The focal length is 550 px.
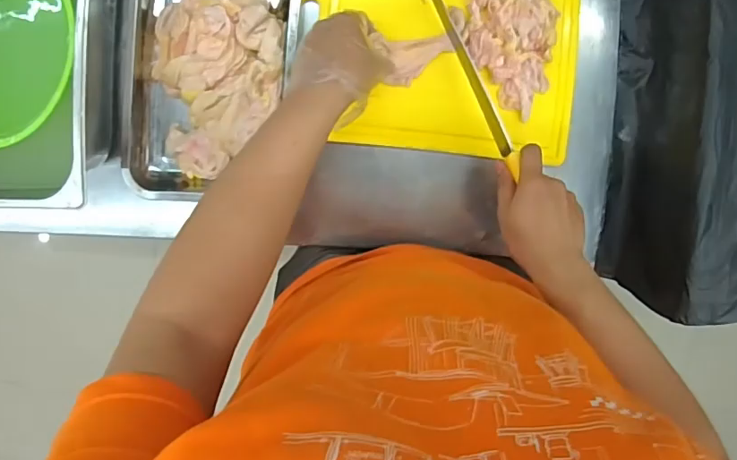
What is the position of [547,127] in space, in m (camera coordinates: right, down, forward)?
(0.218, -0.125, 0.637)

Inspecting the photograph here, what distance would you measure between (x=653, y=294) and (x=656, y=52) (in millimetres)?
300

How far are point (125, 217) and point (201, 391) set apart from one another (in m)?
0.352

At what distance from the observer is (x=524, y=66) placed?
0.604m

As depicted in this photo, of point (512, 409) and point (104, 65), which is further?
point (104, 65)

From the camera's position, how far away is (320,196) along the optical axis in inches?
26.76

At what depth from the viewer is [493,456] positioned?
25.3 cm

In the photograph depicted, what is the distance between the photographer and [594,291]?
495 mm

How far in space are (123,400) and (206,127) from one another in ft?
1.276

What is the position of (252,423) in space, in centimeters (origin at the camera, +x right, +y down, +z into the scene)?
(-5.4, 9.1, 24.2)

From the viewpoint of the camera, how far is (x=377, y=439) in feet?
0.810

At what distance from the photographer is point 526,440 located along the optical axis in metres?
0.260

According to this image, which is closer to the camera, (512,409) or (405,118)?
(512,409)

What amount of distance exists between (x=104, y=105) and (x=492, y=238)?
50.9 cm

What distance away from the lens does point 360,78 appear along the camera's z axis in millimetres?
523

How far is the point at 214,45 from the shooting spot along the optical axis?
1.875 feet

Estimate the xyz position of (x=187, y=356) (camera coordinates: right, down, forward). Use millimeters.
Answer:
(-135, 94, 388)

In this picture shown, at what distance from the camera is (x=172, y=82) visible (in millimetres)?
597

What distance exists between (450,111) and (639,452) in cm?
45.5

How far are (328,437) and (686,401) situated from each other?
0.362 metres
